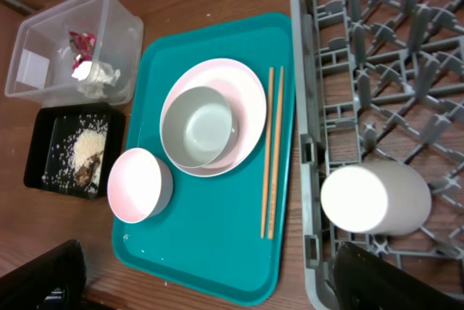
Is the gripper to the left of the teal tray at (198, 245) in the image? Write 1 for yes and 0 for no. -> 0
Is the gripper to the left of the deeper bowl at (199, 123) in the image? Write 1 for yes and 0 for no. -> 0
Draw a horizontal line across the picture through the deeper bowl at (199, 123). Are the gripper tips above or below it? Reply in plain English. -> In the picture, the gripper tips are below the deeper bowl at (199, 123).
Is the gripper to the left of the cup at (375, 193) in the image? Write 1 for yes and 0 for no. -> 1
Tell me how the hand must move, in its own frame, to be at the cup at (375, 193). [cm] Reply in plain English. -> In the end effector's own frame, reaching the cup at (375, 193) takes a move of 12.9 centimeters right, 4.6 centimeters down and 11.2 centimeters forward.
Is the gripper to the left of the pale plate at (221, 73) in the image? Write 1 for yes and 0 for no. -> 1
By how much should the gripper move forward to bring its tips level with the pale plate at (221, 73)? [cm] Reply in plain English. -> The along-axis distance from the fingertips to the pale plate at (221, 73) works out to 37.8 centimeters.
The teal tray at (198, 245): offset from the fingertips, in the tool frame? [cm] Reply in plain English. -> In the end effector's own frame, reaching the teal tray at (198, 245) takes a move of 1.7 centimeters left, 22.9 centimeters down and 25.3 centimeters forward.
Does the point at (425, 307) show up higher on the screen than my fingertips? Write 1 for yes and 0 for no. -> 0.
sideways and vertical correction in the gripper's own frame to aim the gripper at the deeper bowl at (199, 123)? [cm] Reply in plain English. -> To line the gripper up with the deeper bowl at (199, 123) in its own frame, it should move 1.6 centimeters left and 7.1 centimeters down.
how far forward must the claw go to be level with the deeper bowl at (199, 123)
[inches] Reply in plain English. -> Only counting the approach direction, the deeper bowl at (199, 123) is forward of the fingertip plane by 14.0 inches.
